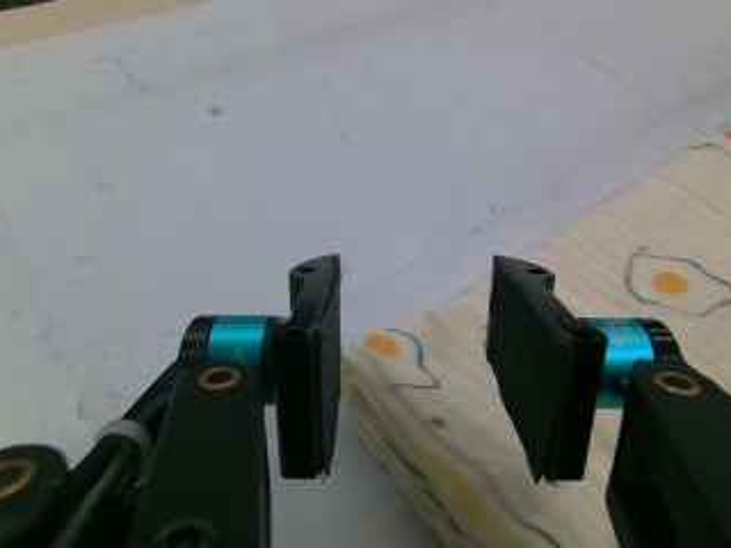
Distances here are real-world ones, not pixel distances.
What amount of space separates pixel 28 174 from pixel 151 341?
93 millimetres

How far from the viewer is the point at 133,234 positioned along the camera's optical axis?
0.564 feet

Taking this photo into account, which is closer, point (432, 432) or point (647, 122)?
point (432, 432)

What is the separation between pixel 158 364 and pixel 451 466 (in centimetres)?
8.7

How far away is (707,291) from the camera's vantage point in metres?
0.145

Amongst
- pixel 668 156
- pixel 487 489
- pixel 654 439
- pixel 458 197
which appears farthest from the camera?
pixel 668 156

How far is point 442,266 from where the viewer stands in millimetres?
174

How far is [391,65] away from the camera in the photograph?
255 millimetres

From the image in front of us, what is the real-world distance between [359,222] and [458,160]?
0.190 ft

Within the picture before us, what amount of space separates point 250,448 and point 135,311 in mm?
112

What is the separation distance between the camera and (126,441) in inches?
2.51

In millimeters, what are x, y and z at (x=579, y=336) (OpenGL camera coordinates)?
(30, -9, -69)

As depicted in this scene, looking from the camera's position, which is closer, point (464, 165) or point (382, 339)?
point (382, 339)

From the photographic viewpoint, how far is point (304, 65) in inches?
9.71

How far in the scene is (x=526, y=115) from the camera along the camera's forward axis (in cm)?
23.8

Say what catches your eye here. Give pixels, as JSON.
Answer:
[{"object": "cloth", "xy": [590, 309]}]

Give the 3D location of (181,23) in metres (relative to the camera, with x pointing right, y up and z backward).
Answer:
(-0.097, 0.133, -0.260)

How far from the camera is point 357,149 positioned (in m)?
0.210
